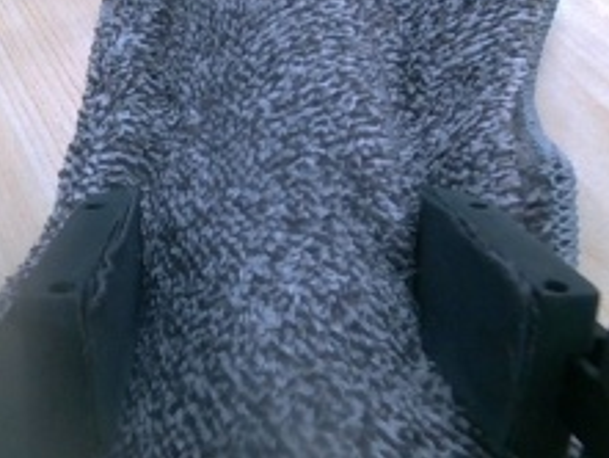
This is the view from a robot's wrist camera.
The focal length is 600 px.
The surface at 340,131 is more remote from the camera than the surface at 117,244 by 0.8 inches.
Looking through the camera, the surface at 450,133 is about 4.4 inches away.
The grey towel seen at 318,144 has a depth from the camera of 3.8 inches.
